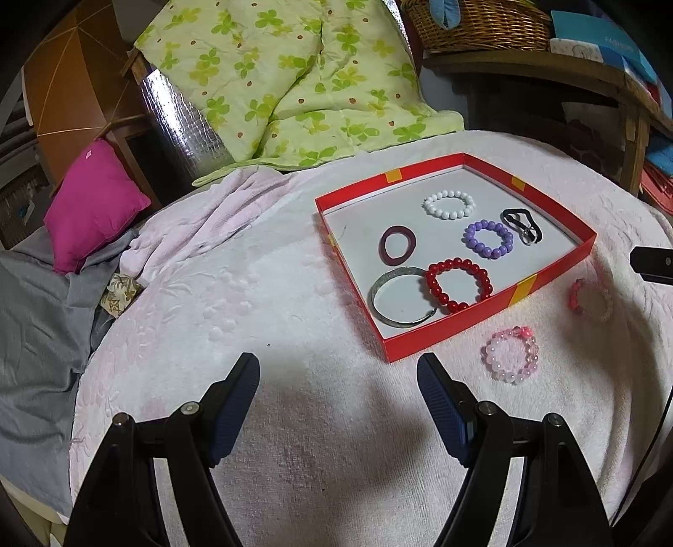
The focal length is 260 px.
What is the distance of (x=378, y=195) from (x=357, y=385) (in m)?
0.281

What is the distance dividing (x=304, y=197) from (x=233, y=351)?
0.339 meters

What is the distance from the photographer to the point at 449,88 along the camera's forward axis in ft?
2.497

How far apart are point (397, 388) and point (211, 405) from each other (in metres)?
0.138

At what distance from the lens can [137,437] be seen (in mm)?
55

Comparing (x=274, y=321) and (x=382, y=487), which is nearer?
(x=382, y=487)

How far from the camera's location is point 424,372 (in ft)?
0.353

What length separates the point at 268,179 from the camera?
1.755 ft

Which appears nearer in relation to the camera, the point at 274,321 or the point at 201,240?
the point at 274,321

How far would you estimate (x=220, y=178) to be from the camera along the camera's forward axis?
630mm

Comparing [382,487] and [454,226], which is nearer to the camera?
[382,487]

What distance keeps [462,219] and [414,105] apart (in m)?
0.698

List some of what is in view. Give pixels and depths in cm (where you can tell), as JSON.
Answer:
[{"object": "black hair tie", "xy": [522, 221]}, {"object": "pale pink bracelet", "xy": [511, 356]}, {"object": "tray", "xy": [421, 341], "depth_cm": 17.7}, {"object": "red bead bracelet", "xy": [457, 285]}, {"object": "grey bangle", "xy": [400, 301]}, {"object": "white bead bracelet", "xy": [449, 204]}]

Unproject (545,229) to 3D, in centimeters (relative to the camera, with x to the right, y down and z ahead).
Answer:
(24.5, -7.0, 22.3)

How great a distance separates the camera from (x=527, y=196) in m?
0.256

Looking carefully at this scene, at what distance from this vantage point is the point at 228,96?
0.631 m

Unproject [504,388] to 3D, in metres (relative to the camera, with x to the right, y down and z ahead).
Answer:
(0.118, 0.070, 0.143)

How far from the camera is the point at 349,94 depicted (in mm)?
640
